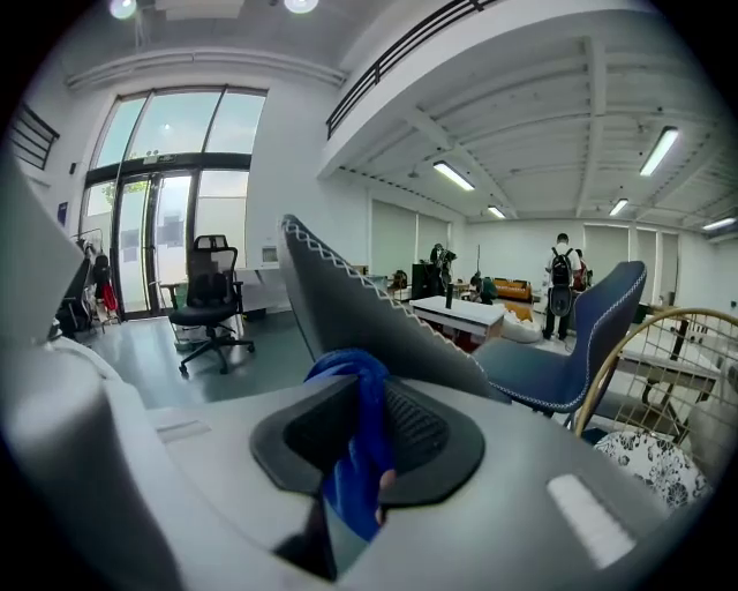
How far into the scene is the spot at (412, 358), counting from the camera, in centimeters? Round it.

12 cm.

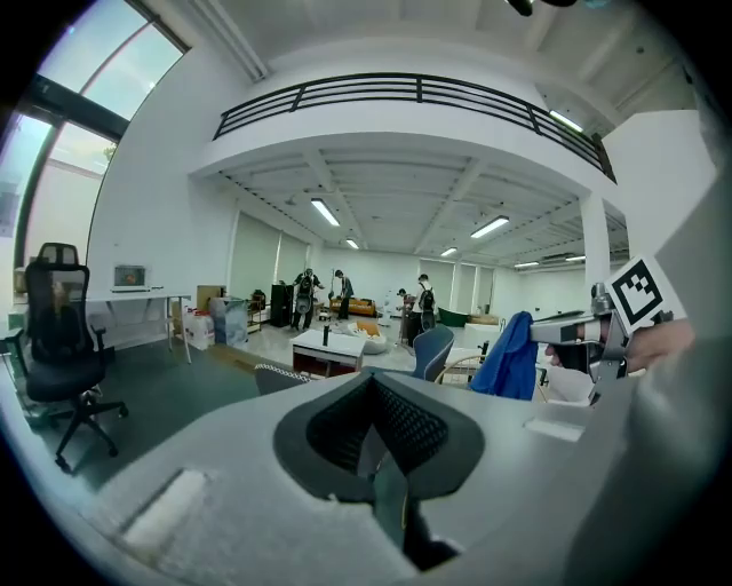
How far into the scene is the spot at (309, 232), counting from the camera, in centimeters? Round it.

550 cm.

